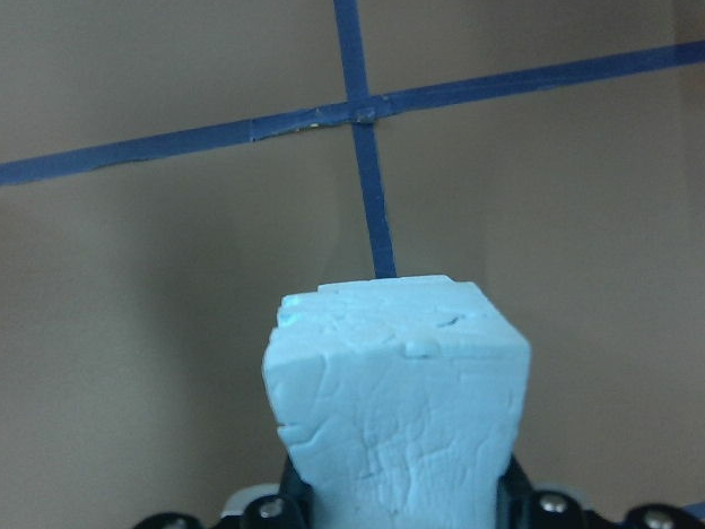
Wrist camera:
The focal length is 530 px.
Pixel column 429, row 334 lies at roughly 130 millimeters from the camera.
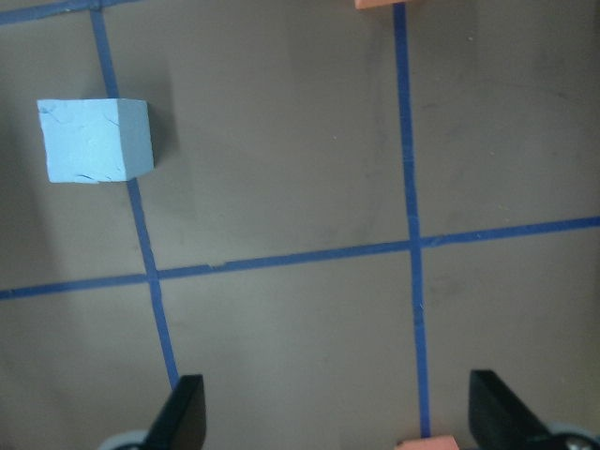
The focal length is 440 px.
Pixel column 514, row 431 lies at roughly 113 millimeters from the camera.
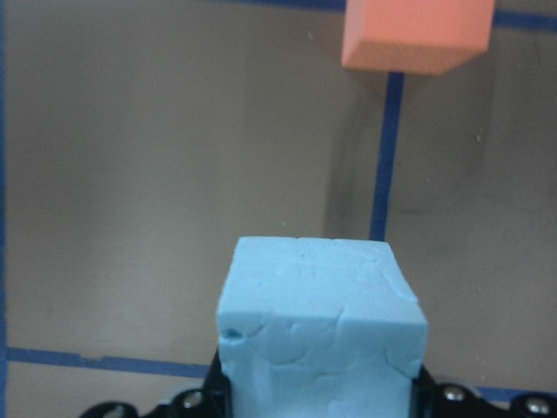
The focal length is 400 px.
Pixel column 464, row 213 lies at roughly 254 millimeters from the camera.
